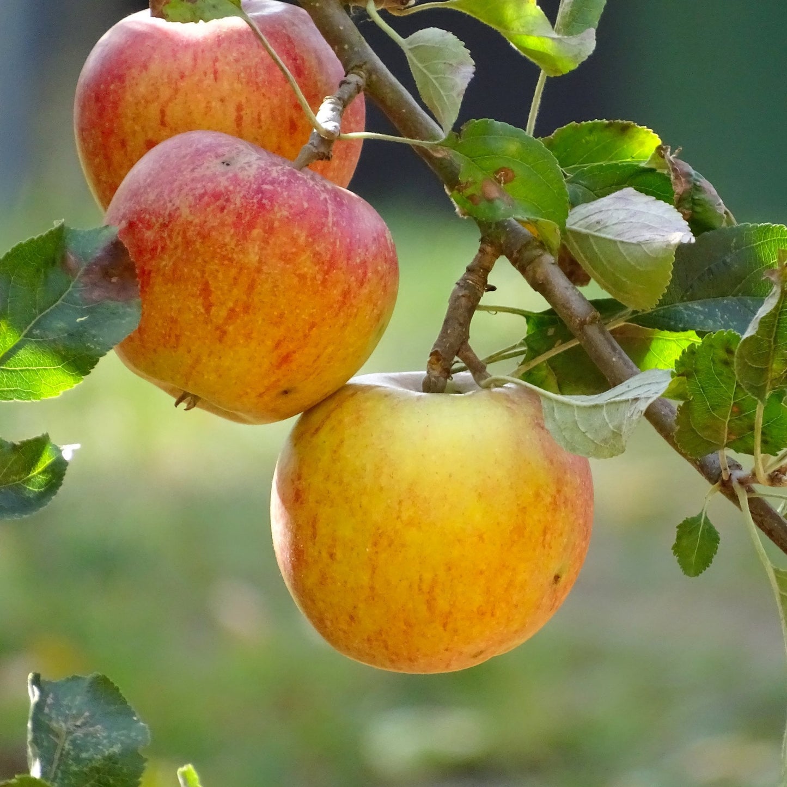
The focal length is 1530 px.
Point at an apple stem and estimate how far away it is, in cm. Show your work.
Pixel: (461, 322)
Edge pixels: (438, 392), (489, 240)
Apparent span = √((489 − 438)² + (392 − 240)²) = 160 px
True span ≈ 4.0 cm
Distance from the camera = focal length × true span ÷ apparent span = 1530 × 4.0 ÷ 160 = 38.2 cm
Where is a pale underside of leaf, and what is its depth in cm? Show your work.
Pixel: (601, 415)
Edge pixels: (548, 429), (665, 389)
Apparent span = √((665 − 548)² + (429 − 389)²) = 124 px
True span ≈ 2.6 cm
Distance from the camera = focal length × true span ÷ apparent span = 1530 × 2.6 ÷ 124 = 32.1 cm
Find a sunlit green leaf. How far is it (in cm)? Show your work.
Pixel: (588, 374)
Edge pixels: (522, 377), (698, 337)
Apparent span = √((698 − 522)² + (377 − 337)²) = 180 px
True span ≈ 4.5 cm
Distance from the camera = focal length × true span ÷ apparent span = 1530 × 4.5 ÷ 180 = 38.2 cm
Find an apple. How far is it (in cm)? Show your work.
Pixel: (429, 521)
Edge pixels: (270, 509), (590, 532)
Apparent span = √((590 − 270)² + (532 − 509)²) = 321 px
True span ≈ 7.6 cm
Distance from the camera = focal length × true span ÷ apparent span = 1530 × 7.6 ÷ 321 = 36.2 cm
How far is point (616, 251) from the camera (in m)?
0.354
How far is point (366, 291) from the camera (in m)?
0.350
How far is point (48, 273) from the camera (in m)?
0.302
